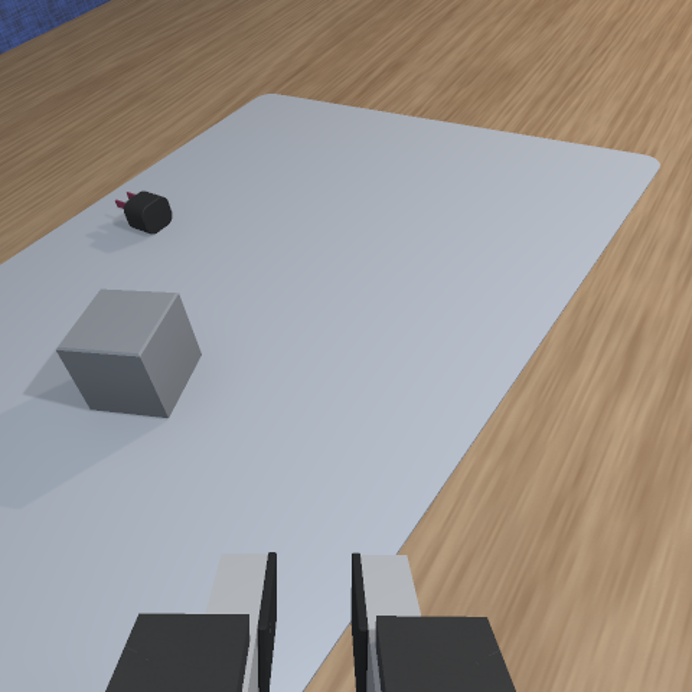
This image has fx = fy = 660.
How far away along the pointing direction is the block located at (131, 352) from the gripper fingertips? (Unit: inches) 7.6
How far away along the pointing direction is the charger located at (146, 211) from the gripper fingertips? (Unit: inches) 15.0
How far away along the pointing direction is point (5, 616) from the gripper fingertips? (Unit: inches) 4.9
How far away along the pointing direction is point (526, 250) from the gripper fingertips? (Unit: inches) 12.0
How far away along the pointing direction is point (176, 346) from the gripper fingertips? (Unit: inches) 9.0
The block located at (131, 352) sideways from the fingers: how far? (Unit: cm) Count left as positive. 9.8
